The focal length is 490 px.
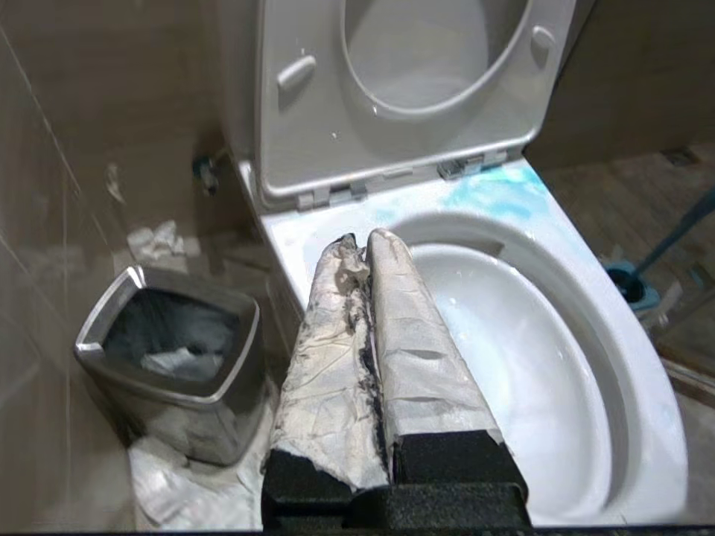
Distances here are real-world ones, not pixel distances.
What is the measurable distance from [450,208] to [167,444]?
2.062 feet

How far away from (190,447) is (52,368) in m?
0.320

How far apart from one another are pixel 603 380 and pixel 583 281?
0.112 m

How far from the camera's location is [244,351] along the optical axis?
0.640 metres

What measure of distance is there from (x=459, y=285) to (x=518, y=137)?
21.6 cm

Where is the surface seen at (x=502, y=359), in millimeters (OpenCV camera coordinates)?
(158, 102, 543)

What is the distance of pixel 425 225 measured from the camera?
2.000 ft

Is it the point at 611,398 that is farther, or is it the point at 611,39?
the point at 611,39

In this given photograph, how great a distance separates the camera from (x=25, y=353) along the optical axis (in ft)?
1.601

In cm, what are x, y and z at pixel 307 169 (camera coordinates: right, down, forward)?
(-5.5, -10.9, 53.6)

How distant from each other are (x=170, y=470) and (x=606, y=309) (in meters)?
0.726

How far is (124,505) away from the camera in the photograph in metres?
0.724

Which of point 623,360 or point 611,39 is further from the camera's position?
point 611,39

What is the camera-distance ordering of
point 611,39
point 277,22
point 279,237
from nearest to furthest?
point 277,22
point 279,237
point 611,39

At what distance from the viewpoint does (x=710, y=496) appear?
82.0cm

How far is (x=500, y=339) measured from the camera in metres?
0.550

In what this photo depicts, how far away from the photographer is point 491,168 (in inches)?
26.06

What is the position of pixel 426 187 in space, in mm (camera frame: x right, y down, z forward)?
(86, -101, 624)

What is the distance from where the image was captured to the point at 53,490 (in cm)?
48.6

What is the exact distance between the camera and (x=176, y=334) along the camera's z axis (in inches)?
29.53

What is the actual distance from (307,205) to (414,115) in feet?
0.515

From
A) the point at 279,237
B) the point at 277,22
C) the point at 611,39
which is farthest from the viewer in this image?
the point at 611,39
